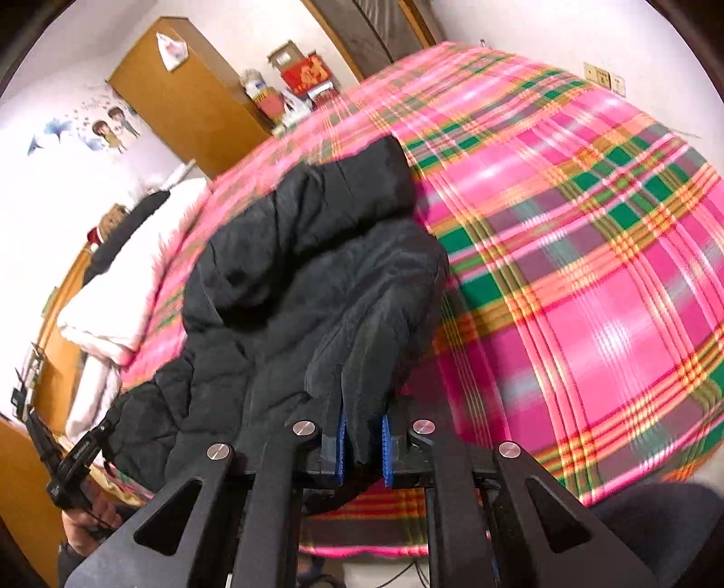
The range from the camera to pixel (279, 373) is 29.7cm.
From the viewpoint of this photo, pixel (428, 90) is 57.4cm away.
Relative to the camera, pixel (480, 177) sits at a depth of 33.8cm.
In this photo, of pixel (363, 507) and pixel (407, 148), the more distant one is pixel (407, 148).
Pixel (477, 97) lies at roughly 43.5cm from the camera.
